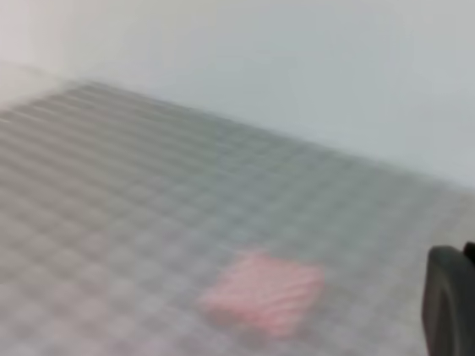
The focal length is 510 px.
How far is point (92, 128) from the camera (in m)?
0.98
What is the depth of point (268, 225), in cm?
70.8
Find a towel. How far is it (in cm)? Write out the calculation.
Pixel: (264, 291)
Opposite edges: (220, 276), (310, 308)
Apparent size = √((310 − 220)² + (308 − 276)²) = 96 px
Actual size ≈ 11.2 cm
Depth = focal length × actual size ÷ apparent size = 510 × 11.2 ÷ 96 = 59.5 cm
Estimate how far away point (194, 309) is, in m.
0.56
